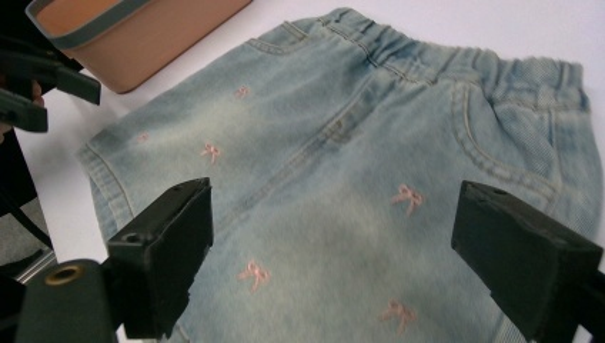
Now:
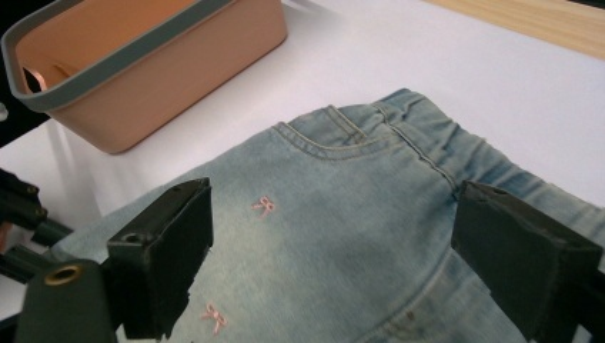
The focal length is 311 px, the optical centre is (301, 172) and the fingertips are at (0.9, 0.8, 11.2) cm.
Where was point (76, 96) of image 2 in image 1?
[90, 38]
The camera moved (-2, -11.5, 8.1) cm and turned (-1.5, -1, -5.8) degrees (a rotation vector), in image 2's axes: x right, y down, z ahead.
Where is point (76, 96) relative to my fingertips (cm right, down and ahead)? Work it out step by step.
Same point in image 1: (90, 38)
Lens distortion: small
Corrected for the turn = (90, 38) rotated by (1.5, 1, 5.8) degrees = (110, 9)
Disparity in y = 9 − 96 = -87 px
Pixels from centre = 9 − 172 = -163 px
Depth = (focal length × move down − pixels from centre × move ahead) / disparity = (311 × (-11.5) − (-163) × 8.1) / (-87) = (-3576.5 − (-1320.3)) / (-87) = -2256.2 / (-87) = 25.9 cm
Right of the camera ≈ -19.0 cm
Down from the camera ≈ -6.5 cm
From the fingertips = (right, down, depth) − fingertips = (-19.0, -6.5, 25.9) − (0.9, 0.8, 11.2) = (-19.9, -7.3, 14.7) cm
Would the fingertips close on that exact spot? no
